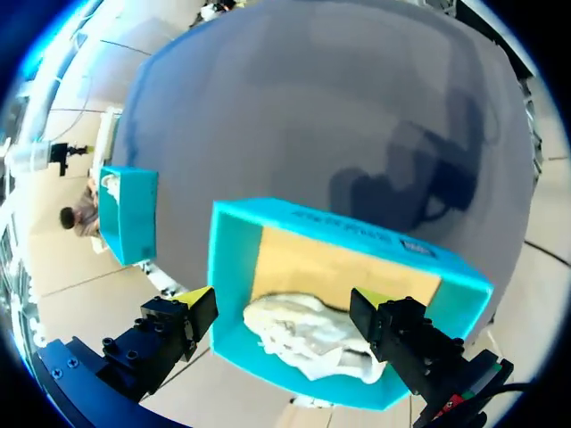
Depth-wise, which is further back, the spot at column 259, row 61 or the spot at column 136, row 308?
The spot at column 136, row 308.
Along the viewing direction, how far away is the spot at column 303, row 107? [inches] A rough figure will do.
12 inches.
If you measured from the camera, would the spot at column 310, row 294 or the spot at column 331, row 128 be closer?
The spot at column 331, row 128.
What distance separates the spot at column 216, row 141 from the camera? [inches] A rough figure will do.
15 inches.
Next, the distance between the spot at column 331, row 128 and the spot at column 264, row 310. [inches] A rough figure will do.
14 inches.
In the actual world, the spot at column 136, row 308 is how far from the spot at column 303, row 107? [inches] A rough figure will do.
91 inches.
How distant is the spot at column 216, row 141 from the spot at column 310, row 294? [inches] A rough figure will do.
15 inches.
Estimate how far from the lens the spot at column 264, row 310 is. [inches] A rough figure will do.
13 inches.
